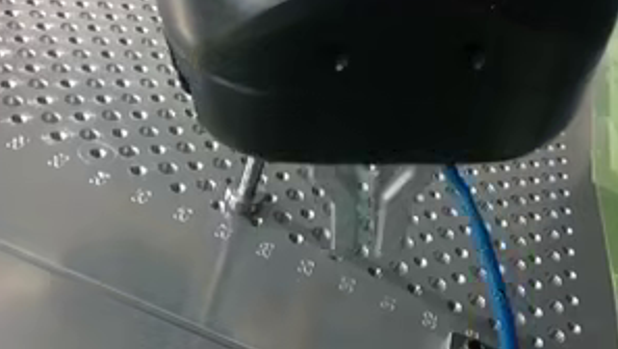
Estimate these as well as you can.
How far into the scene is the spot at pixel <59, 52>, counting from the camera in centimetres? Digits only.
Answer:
35.2
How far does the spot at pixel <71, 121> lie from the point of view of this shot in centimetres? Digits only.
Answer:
30.9
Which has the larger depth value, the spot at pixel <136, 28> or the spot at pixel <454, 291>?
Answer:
spot at pixel <136, 28>
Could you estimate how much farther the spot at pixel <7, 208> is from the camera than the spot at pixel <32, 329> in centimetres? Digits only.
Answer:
3.8
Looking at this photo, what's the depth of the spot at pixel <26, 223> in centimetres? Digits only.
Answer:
25.2
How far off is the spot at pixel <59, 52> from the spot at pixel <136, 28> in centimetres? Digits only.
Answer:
5.9
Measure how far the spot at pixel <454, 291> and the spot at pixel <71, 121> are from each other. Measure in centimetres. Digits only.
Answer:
20.1
